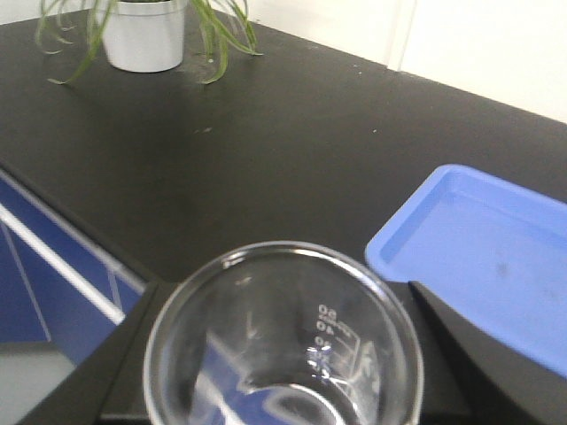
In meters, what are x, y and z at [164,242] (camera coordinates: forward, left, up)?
(0.503, 0.138, -0.051)

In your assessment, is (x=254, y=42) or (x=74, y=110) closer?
(x=74, y=110)

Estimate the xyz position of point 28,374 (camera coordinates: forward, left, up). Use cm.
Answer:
(116.9, 67.7, -46.9)

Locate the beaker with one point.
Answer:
[281, 341]

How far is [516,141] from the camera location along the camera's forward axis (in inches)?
30.14

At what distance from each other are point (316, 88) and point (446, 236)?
45.1cm

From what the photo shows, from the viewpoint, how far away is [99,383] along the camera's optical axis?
8.0 centimetres

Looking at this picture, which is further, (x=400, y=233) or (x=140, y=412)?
(x=400, y=233)

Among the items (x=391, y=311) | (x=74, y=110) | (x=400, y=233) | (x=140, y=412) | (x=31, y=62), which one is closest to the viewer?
(x=140, y=412)

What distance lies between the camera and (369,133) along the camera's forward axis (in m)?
0.751

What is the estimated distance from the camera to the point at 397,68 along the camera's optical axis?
3.236 feet

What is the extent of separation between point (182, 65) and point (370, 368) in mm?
891

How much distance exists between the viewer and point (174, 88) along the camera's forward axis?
821mm

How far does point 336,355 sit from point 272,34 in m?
1.098

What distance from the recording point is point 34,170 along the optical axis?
0.595 meters

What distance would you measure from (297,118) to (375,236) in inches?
14.00

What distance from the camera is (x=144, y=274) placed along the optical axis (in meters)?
0.468

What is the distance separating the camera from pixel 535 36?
0.801 meters
